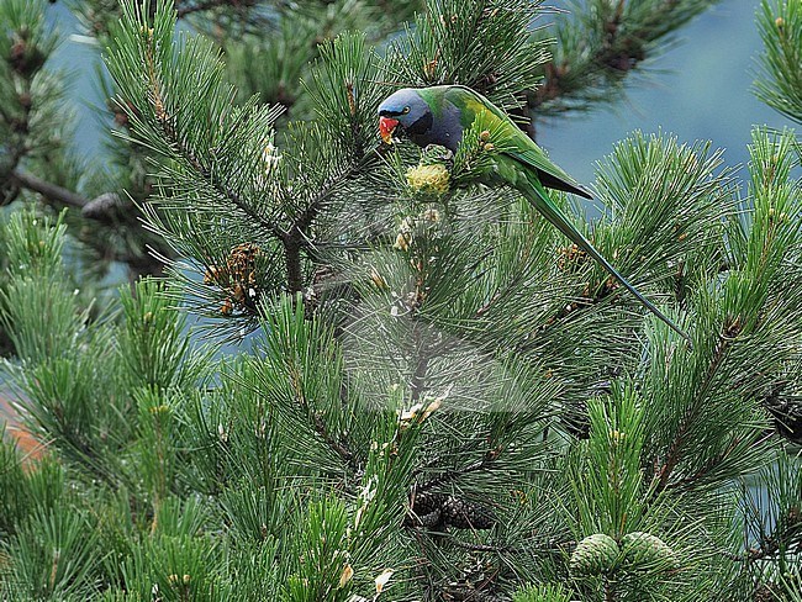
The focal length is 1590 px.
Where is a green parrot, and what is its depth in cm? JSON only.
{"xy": [505, 164], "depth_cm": 145.7}
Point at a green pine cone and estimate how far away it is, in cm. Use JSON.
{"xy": [647, 550], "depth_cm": 135.7}
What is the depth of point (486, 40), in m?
1.586
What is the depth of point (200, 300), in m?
1.672
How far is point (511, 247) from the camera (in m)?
1.567
